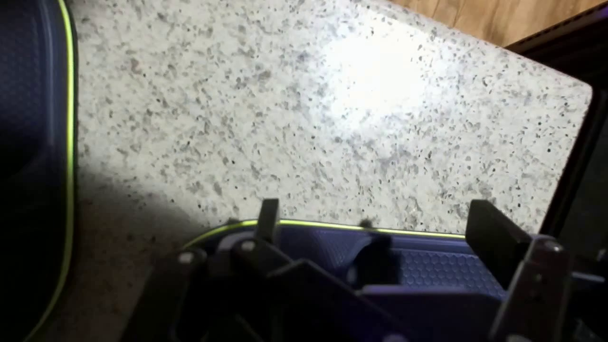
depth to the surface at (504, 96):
261 mm
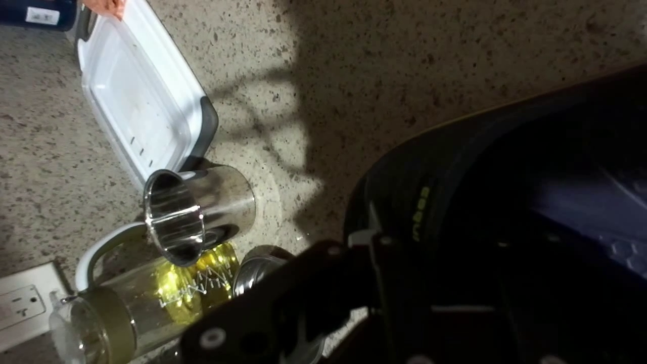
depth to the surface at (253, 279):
436 mm
